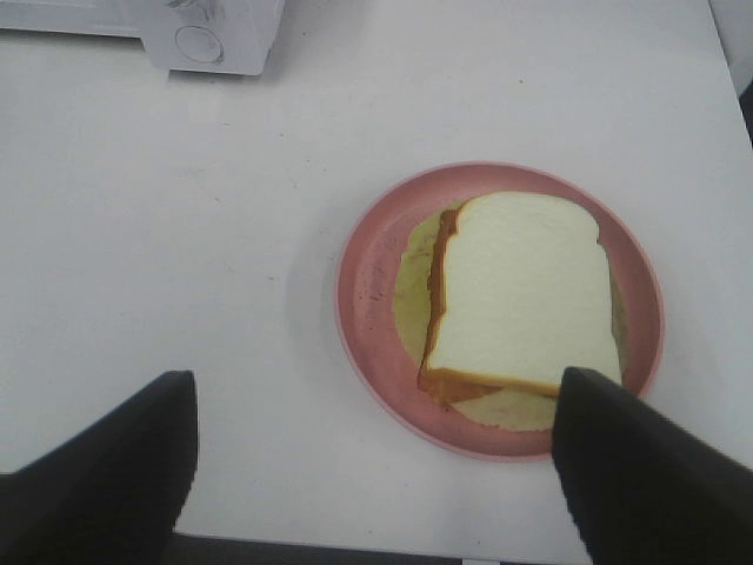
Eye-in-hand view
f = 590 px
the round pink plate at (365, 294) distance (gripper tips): 11 inches.
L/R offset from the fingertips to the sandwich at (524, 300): Right 4 inches.
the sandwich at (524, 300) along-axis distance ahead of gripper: 8 inches.
